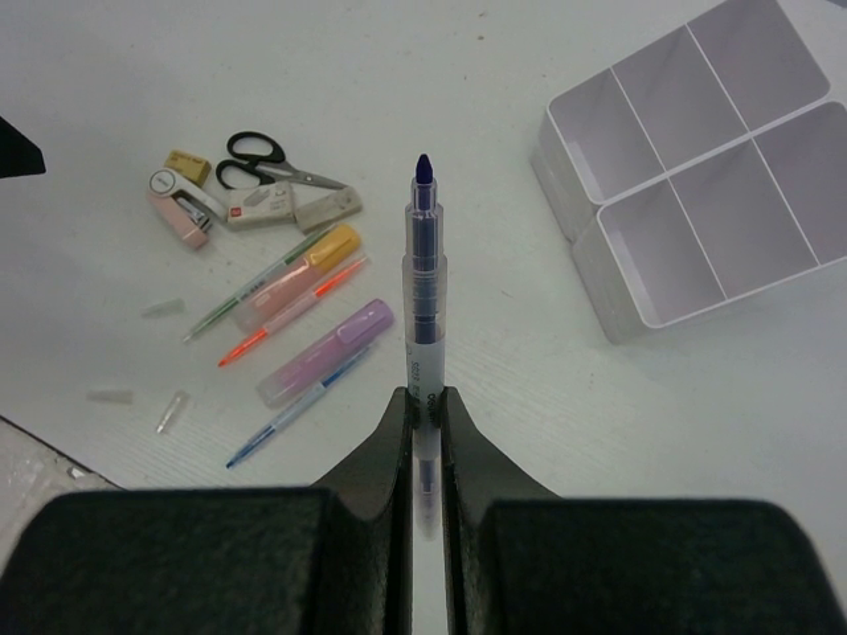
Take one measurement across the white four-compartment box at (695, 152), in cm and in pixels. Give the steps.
True size ≈ 19.2 cm
Edge pixels: (649, 45), (756, 292)
Apparent size = √((756 − 649)² + (292 − 45)²) = 269 px
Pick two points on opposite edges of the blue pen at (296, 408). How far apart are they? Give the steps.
True size ≈ 13.9 cm
Edge pixels: (226, 467), (370, 347)
Apparent size = √((370 − 226)² + (467 − 347)²) = 187 px
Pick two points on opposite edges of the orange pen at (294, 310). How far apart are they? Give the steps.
True size ≈ 14.5 cm
Edge pixels: (219, 366), (367, 256)
Apparent size = √((367 − 219)² + (366 − 256)²) = 184 px
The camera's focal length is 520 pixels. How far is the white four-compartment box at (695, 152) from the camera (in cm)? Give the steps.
Distance = focal length × true size ÷ apparent size = 520 × 19.2 ÷ 269 = 37.1 cm
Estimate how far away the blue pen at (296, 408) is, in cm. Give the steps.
Distance = focal length × true size ÷ apparent size = 520 × 13.9 ÷ 187 = 38.7 cm
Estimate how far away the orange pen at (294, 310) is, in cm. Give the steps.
Distance = focal length × true size ÷ apparent size = 520 × 14.5 ÷ 184 = 41.0 cm
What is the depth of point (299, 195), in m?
0.443
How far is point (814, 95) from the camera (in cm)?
33.2
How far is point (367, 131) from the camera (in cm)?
46.1
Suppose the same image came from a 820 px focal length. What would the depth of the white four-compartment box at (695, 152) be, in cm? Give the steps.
Distance = focal length × true size ÷ apparent size = 820 × 19.2 ÷ 269 = 58.5 cm
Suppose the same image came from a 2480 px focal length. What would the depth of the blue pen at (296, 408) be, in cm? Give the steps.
Distance = focal length × true size ÷ apparent size = 2480 × 13.9 ÷ 187 = 184.3 cm
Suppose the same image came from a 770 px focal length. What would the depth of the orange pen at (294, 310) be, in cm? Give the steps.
Distance = focal length × true size ÷ apparent size = 770 × 14.5 ÷ 184 = 60.7 cm
